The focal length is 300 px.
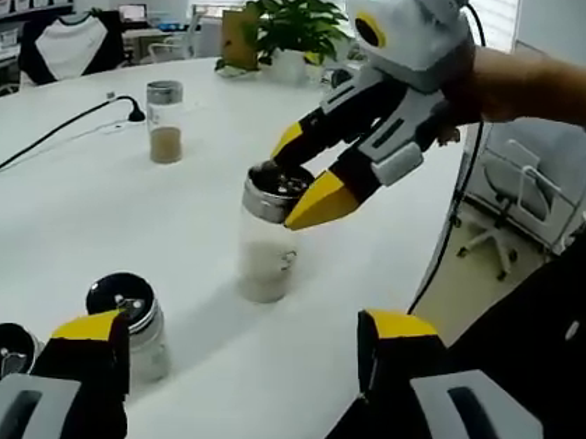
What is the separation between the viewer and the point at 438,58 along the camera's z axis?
138 mm

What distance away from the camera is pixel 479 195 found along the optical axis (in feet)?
6.55

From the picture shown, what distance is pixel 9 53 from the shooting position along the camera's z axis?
4.758ft

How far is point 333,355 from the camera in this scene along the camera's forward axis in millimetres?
237

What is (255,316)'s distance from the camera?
0.25 m

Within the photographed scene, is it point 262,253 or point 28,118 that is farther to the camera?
point 28,118

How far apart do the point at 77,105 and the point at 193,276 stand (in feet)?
2.04

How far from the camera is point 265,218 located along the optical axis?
212 millimetres

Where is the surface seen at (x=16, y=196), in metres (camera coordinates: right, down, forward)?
(-0.383, -0.019, 0.275)

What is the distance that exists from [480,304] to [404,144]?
5.381 ft

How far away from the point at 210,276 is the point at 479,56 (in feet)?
0.98

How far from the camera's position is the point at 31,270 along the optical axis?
8.29 inches

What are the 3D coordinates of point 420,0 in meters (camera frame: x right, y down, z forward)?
(0.078, -0.118, 0.121)

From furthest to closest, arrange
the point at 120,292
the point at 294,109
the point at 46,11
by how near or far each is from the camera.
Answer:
the point at 46,11
the point at 294,109
the point at 120,292

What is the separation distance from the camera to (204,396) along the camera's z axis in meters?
0.19

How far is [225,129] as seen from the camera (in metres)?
0.56

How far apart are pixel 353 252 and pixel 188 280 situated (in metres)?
0.19

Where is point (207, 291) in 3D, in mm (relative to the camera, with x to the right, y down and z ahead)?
(-78, 69, 263)

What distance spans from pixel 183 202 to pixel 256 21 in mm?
889

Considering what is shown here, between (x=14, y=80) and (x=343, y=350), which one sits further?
(x=14, y=80)

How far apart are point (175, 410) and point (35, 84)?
4.002ft

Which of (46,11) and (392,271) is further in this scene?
(46,11)

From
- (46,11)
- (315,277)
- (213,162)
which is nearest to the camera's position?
(315,277)
